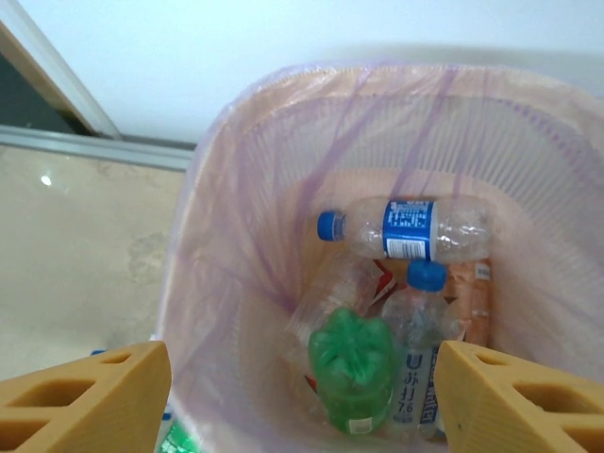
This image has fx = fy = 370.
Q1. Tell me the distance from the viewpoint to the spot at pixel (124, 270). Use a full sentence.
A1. The camera is separated from the spot at pixel (124, 270) by 545 millimetres.

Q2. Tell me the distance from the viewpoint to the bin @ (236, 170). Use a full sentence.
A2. The camera is separated from the bin @ (236, 170) by 257 millimetres.

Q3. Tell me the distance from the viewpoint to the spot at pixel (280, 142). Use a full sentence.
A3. The camera is separated from the spot at pixel (280, 142) by 289 millimetres.

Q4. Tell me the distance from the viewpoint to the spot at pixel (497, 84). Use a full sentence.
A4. The camera is separated from the spot at pixel (497, 84) by 242 millimetres.

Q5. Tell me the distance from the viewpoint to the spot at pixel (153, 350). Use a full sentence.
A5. The camera is separated from the spot at pixel (153, 350) by 86 millimetres.

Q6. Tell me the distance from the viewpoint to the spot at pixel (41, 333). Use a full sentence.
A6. The camera is separated from the spot at pixel (41, 333) by 513 millimetres.

